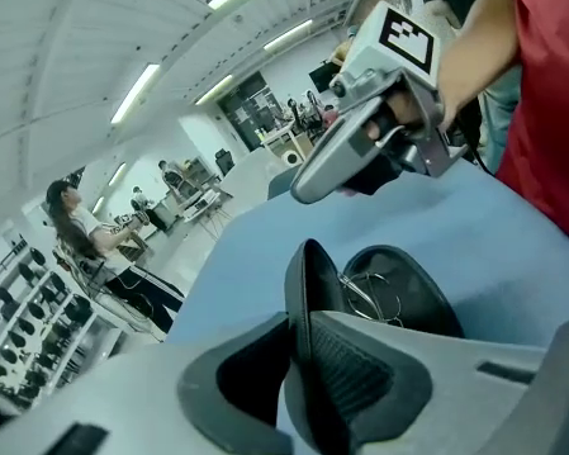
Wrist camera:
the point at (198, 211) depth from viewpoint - 1.94 metres
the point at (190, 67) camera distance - 3.10 metres
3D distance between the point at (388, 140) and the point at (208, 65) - 5.24 metres
